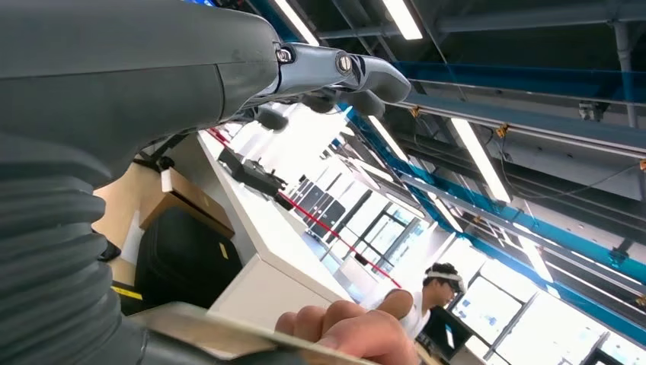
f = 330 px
For this image, determine the depth of the spot at (161, 281).
Answer: approximately 56.4 cm
